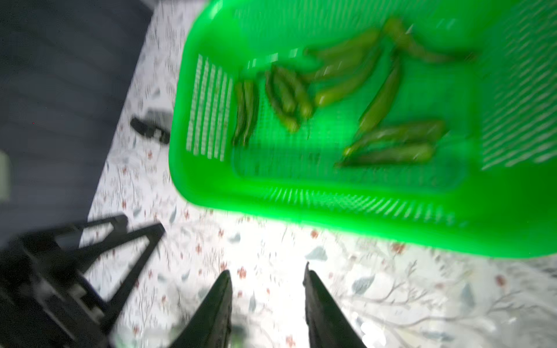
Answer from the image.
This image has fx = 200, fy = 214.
Is the small green pepper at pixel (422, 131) to the left of the parallel jaws? Return a boolean.

false

The small green pepper stays where it is. Does the green basket at pixel (473, 202) need to move up or down in the image to get there?

up

Is the robot hand farther right than the green basket at pixel (473, 202)? Return a boolean.

false

